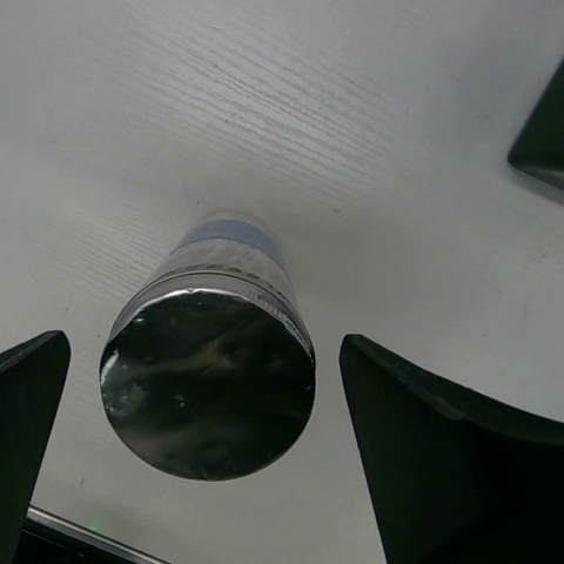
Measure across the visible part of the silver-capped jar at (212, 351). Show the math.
Actual span ≈ 5.3 cm
Edges: (101, 388), (301, 322)
Apparent span = sqrt((301 - 101)^2 + (388 - 322)^2) = 211 px
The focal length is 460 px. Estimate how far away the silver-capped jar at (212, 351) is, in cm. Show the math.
Depth = focal length * actual span / apparent span = 460 * 5.3 / 211 = 11.6 cm
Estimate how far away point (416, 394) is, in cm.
9.2
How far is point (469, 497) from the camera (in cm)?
7.2
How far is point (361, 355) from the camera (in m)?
0.126
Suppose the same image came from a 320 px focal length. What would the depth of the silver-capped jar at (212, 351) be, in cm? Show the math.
Depth = focal length * actual span / apparent span = 320 * 5.3 / 211 = 8.0 cm
